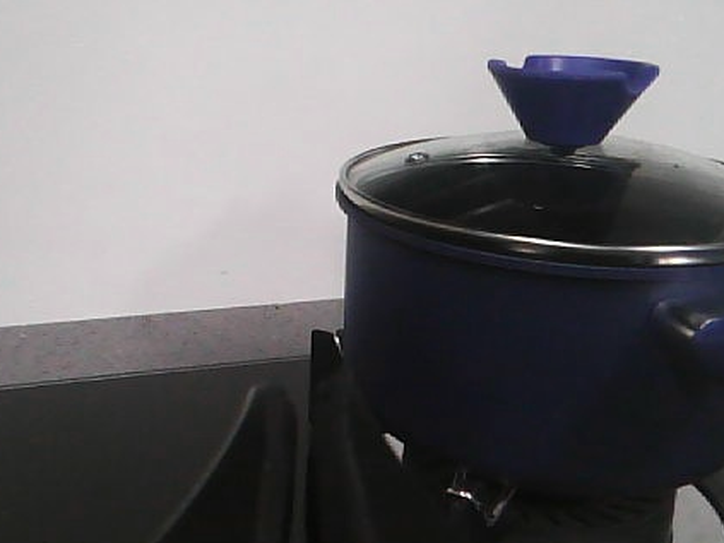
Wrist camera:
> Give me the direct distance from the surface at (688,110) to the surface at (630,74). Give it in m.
I get 0.382 m.
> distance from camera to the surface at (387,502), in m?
Approximately 0.079 m.
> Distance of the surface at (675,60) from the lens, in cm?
It's roughly 63.7 cm from the lens.
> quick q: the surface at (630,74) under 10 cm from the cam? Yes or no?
No
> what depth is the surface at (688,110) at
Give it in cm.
Maybe 65.5 cm.
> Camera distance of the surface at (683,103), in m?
The camera is 0.652 m from the surface at (683,103).
